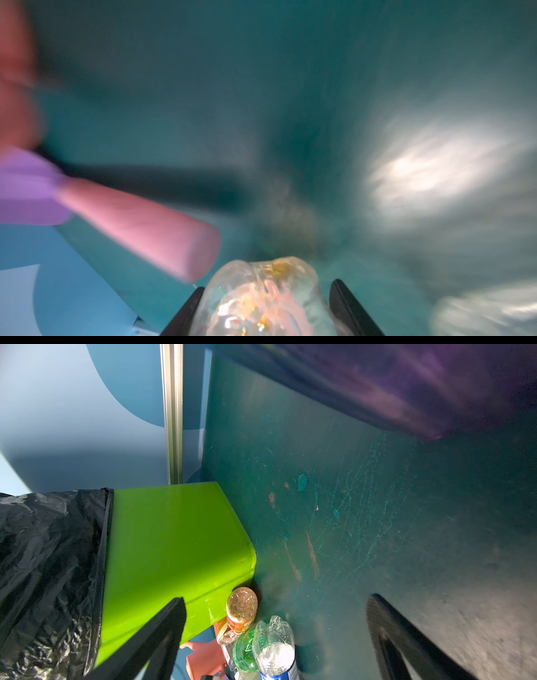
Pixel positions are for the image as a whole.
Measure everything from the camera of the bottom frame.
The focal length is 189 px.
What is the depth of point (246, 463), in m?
0.328
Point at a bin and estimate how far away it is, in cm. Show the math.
Location: (174, 547)
Edges: (106, 568), (247, 582)
Span in the image = √((247 − 106)² + (582 − 568)²) = 142 px
Physical span ≈ 22.2 cm
Depth = focal length × physical span ÷ span in the image = 189 × 22.2 ÷ 142 = 29.5 cm
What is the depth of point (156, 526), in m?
0.321
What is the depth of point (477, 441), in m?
0.105
